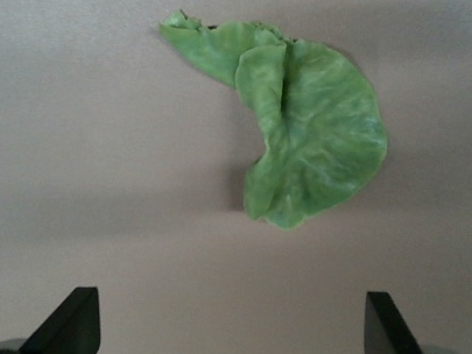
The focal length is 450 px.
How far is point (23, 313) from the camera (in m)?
0.303
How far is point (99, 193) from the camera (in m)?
0.278
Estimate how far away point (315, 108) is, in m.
0.256
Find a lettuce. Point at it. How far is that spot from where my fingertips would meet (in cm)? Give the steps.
Where the fingertips would meet: at (232, 313), depth ≈ 16.4 cm
Lettuce: at (300, 122), depth ≈ 25.7 cm
Forward = object depth - fingertip depth = 25.7 - 16.4 = 9.3 cm
Right of the fingertips ≈ 3.2 cm
Down from the fingertips ≈ -7.3 cm
Total distance = sqrt(forward^2 + right^2 + down^2) = sqrt(9.3^2 + 3.2^2 + (-7.3)^2) = 12.2 cm
